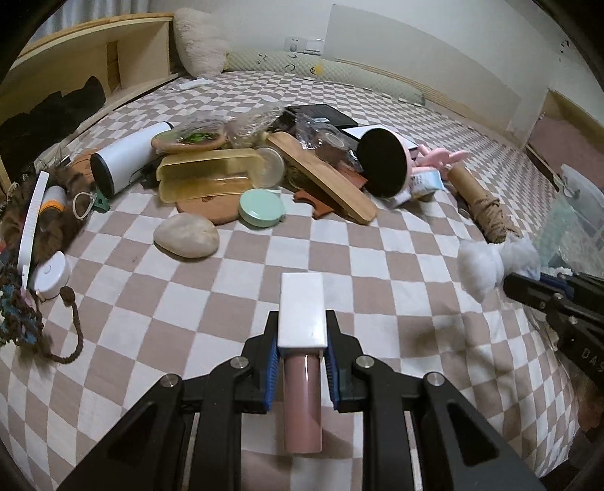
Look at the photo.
How much farther than the spot at pixel (308, 413) is the spot at pixel (268, 325) from the camera (mm)? Digits only. -> 23
which is deeper the checked pink-and-white bedspread at pixel (226, 287) or the spot at pixel (382, 266) -> spot at pixel (382, 266)
The spot at pixel (125, 380): less than 60 mm from camera? Yes or no? -> no
Tell me the distance from the camera to the spot at pixel (265, 247). Give it in mm. Digits only. -> 221
How much distance lies between the spot at pixel (470, 162) and the checked pink-and-white bedspread at pixel (226, 287), point to point (mm)? Digits only. -> 678
From this vantage point, how far off is the spot at pixel (470, 162) (mm)? Digits only. -> 475
